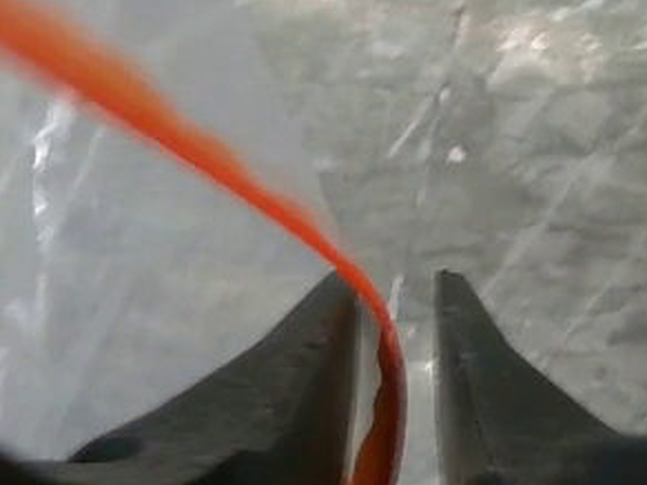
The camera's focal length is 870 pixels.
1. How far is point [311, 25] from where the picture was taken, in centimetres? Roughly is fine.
30 centimetres.
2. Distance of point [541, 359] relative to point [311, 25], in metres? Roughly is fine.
Roughly 0.14 metres.
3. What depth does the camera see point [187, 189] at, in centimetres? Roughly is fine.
Roughly 33 centimetres.
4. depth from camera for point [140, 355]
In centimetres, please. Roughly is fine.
Approximately 34 centimetres.
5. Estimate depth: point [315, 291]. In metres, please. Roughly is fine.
I'd estimate 0.13 metres.
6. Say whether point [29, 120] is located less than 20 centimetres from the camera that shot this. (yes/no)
No
